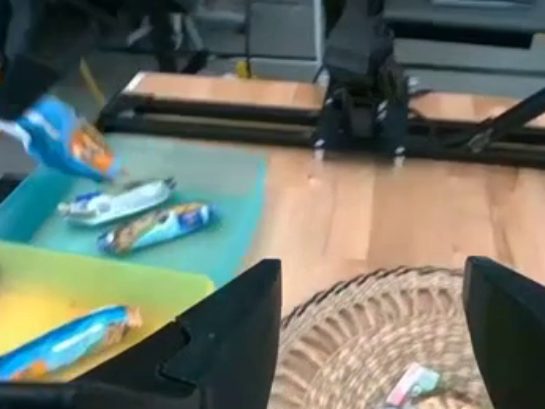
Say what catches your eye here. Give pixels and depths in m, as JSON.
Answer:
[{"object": "blue-and-orange bar", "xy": [38, 123], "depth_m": 0.294}]

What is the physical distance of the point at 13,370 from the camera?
0.451m

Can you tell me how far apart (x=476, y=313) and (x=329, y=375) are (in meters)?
0.384

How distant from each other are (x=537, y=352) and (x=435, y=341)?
42.9 cm

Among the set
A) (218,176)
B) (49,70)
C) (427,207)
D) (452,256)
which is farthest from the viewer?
(218,176)

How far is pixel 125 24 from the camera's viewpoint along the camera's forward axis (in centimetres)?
28.9

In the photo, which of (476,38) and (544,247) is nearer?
(544,247)

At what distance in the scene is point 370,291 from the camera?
0.519 metres

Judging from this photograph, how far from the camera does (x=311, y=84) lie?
82.1 centimetres

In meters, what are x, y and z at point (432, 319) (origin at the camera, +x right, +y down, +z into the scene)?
(0.155, 0.112, 0.488)

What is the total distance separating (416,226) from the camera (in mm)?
585

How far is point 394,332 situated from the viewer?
0.480m

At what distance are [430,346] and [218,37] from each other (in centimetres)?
242.4

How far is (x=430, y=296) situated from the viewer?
0.509 m

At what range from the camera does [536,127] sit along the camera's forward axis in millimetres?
685

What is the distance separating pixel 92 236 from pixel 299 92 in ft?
1.269

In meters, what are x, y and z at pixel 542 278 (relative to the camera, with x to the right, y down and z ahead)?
(0.285, 0.078, 0.518)

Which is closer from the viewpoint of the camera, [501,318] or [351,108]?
[501,318]
